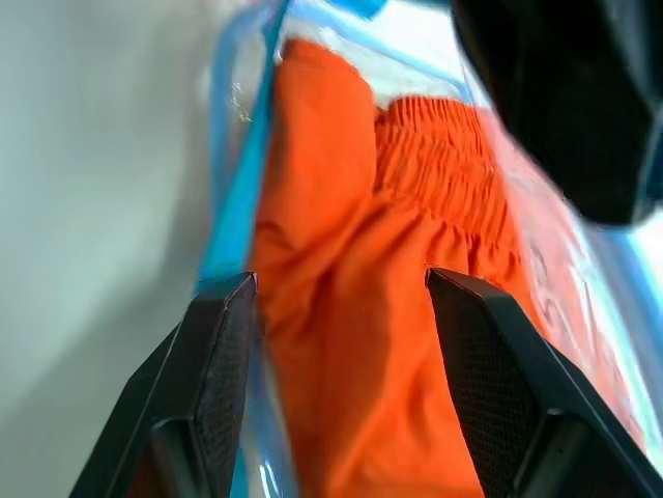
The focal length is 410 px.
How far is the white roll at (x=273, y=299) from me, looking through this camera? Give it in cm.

No white roll in this image

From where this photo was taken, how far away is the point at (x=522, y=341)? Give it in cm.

6.6 centimeters

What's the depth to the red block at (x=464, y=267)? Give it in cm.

Not found

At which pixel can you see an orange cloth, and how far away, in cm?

(x=363, y=311), 10.6 centimeters

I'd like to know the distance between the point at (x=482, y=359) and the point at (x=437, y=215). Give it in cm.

7.5 centimeters

